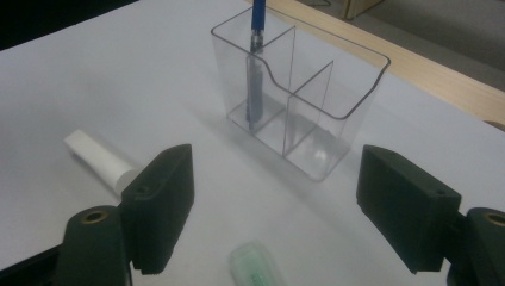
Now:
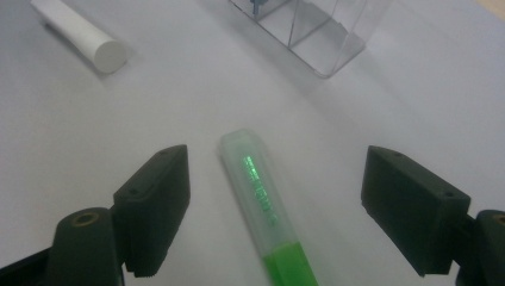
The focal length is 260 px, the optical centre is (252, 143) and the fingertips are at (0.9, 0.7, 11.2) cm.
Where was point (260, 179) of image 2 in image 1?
out of view
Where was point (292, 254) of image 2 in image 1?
out of view
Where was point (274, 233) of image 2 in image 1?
out of view
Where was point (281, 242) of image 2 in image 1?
out of view
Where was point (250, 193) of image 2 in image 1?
out of view
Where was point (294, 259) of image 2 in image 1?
out of view
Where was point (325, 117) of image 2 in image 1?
[324, 220]
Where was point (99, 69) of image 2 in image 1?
[118, 194]
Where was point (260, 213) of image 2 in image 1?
out of view
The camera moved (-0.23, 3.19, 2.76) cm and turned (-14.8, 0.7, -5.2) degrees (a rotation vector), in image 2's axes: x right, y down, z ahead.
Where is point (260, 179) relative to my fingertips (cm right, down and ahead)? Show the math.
In image 1: out of view, so can't triangulate
Depth ≈ 16.3 cm
Right of the camera = (x - centre x) · depth / focal length = (260 - 252) · 16.3 / 260 = 0.5 cm
Down from the camera = (y - centre y) · depth / focal length = (179 - 143) · 16.3 / 260 = 2.3 cm
Offset = (right, down, depth) - fingertips = (0.5, 2.3, 16.3) - (0.9, 0.7, 11.2) = (-0.4, 1.6, 5.1) cm
Would closing now pinch that exact spot? no
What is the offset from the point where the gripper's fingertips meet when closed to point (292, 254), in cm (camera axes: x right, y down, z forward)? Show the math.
In image 1: out of view, so can't triangulate
Depth ≈ 14.6 cm
Right of the camera = (x - centre x) · depth / focal length = (292 - 252) · 14.6 / 260 = 2.2 cm
Down from the camera = (y - centre y) · depth / focal length = (254 - 143) · 14.6 / 260 = 6.2 cm
Offset = (right, down, depth) - fingertips = (2.2, 6.2, 14.6) - (0.9, 0.7, 11.2) = (1.3, 5.5, 3.4) cm
Would closing now pinch that exact spot? no
